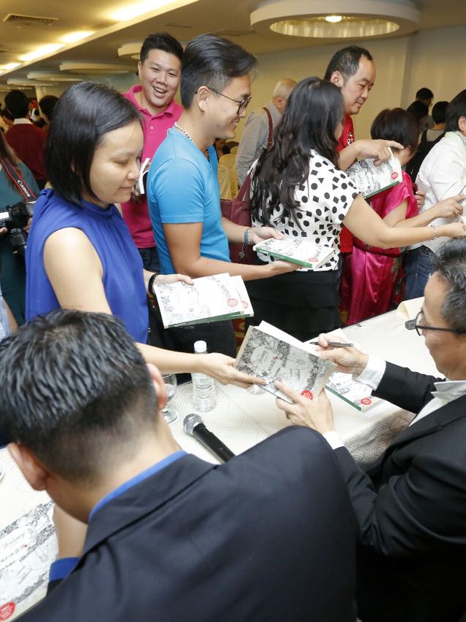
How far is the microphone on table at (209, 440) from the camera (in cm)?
122.7
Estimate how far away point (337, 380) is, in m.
1.491
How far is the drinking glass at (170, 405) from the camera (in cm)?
142.4
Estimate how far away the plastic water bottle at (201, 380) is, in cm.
137.5
